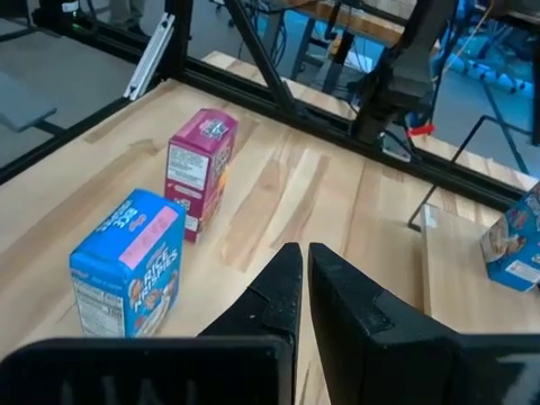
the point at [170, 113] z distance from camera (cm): 58.1
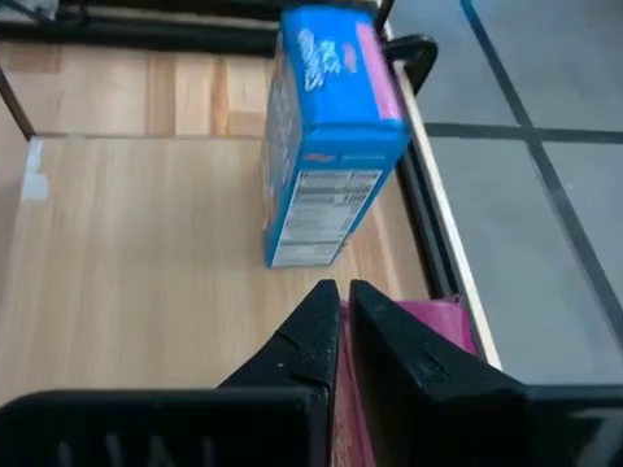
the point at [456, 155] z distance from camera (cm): 154.7
